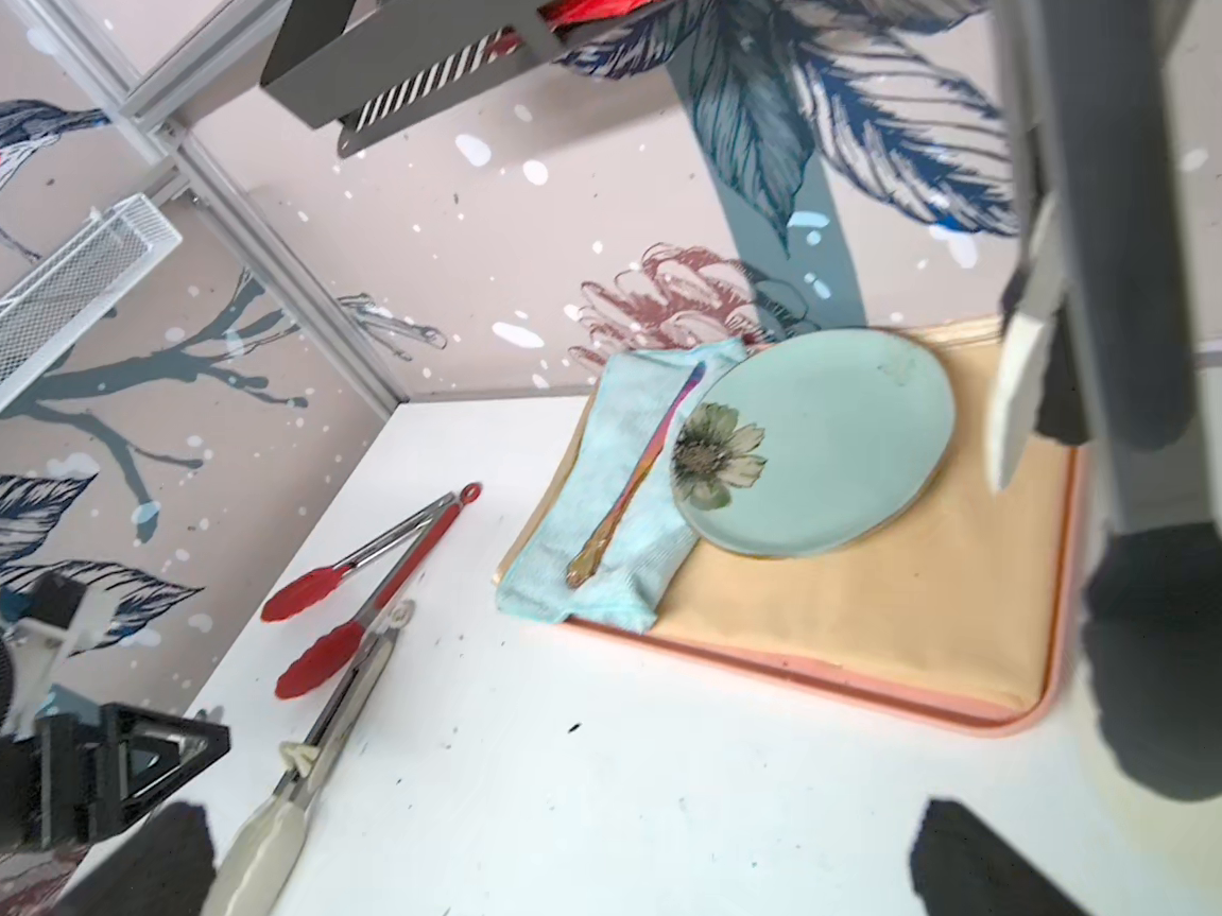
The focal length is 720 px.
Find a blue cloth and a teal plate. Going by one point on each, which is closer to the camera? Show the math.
Blue cloth: at (649, 373), depth ~ 65.6 cm
Teal plate: at (811, 444), depth ~ 51.2 cm
Compare the depths: 51.2 < 65.6
Answer: teal plate
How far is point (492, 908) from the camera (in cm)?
43.2
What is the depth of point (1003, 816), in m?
0.330
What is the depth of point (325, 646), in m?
0.641
